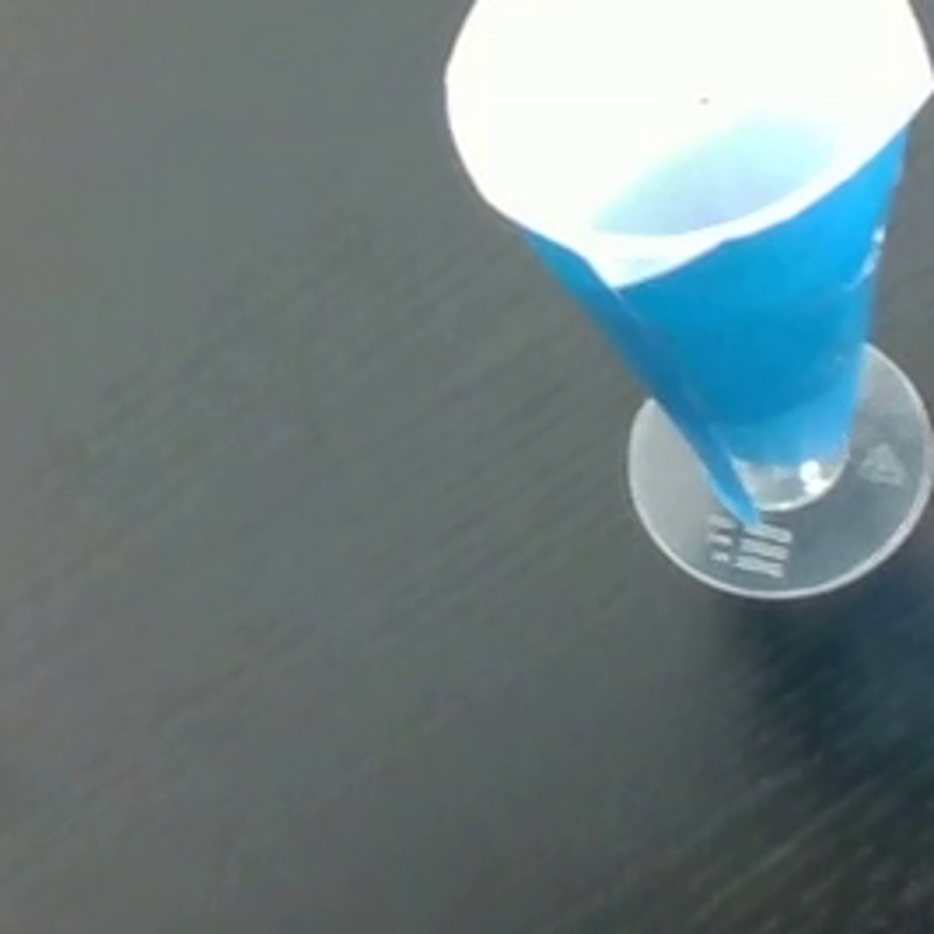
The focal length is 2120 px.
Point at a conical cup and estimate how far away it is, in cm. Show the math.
Pixel: (718, 250)
Edges: (575, 296), (919, 31)
Size in the image = sqrt((919 - 575)^2 + (296 - 31)^2) = 434 px
Physical size ≈ 5.4 cm
Depth = focal length * physical size / size in the image = 2120 * 5.4 / 434 = 26.4 cm
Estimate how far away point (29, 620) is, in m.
0.396
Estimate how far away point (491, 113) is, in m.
0.269
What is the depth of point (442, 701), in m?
0.370
